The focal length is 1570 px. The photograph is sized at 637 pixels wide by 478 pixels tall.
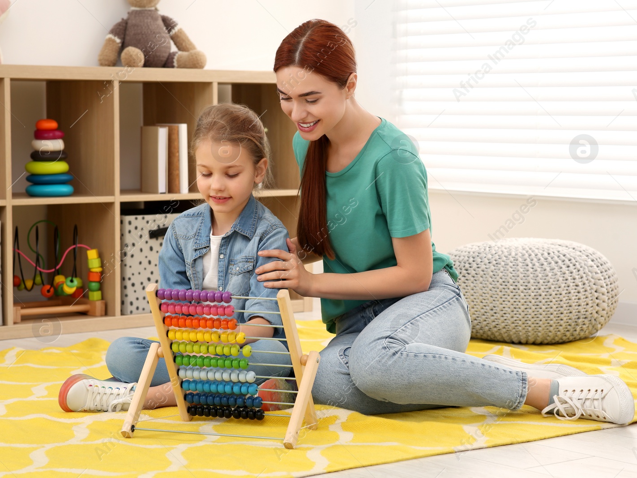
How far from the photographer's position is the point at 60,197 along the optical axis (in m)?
5.46

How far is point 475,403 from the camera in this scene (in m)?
3.27

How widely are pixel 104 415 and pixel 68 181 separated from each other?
246 cm

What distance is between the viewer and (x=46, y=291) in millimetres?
5826

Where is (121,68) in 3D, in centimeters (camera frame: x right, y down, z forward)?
(-69, -60, 552)

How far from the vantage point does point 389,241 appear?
3.50 metres

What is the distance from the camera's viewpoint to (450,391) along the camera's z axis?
3.21m

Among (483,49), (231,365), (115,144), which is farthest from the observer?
(483,49)

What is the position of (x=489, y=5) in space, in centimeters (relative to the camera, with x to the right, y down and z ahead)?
(72, -99, 662)

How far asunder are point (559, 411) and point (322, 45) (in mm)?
953

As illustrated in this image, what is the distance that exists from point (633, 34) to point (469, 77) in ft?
3.86

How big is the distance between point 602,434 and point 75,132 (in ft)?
10.5

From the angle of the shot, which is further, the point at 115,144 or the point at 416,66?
the point at 416,66

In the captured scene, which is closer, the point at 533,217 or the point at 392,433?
the point at 392,433

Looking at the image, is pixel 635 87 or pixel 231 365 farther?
pixel 635 87

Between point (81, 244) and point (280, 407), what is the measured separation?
2.61m

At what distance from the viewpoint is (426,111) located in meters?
7.16

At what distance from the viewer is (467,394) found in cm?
321

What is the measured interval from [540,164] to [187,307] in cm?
349

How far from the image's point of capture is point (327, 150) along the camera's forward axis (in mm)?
3639

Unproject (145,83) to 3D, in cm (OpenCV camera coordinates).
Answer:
(-71, -64, 646)

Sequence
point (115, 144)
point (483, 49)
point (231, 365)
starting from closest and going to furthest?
point (231, 365) < point (115, 144) < point (483, 49)

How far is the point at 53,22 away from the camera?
597cm
